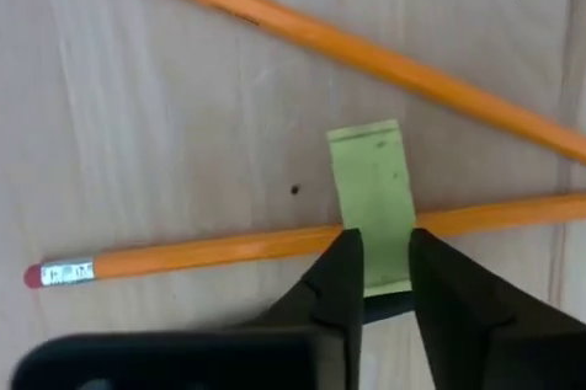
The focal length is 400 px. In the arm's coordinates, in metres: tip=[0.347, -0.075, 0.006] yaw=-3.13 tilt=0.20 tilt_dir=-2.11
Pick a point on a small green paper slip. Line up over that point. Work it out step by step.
Small green paper slip: pixel (371, 175)
Spot straight below the gripper: (383, 241)
Error right in the picture ≈ -0.004 m
Error up in the picture ≈ 0.019 m
Picture right, in the arm's axes = (cos(yaw), sin(yaw)) = (cos(-3.13), sin(-3.13)) = (-1.000, -0.012)
Picture up, in the arm's axes = (-sin(yaw), cos(yaw)) = (0.012, -1.000)
Move = error right × picture right + error up × picture up = -0.004 × (-1.000, -0.012) + 0.019 × (0.012, -1.000) = (0.004, -0.019) m
Target = tip + move = (0.347, -0.075) + (0.004, -0.019) = (0.351, -0.094) m
Distance to move = √(0.004² + (-0.019)²) = 0.019 m
Lined up to begin with (within 0.02 m)? 0.019 < 0.02, so yes
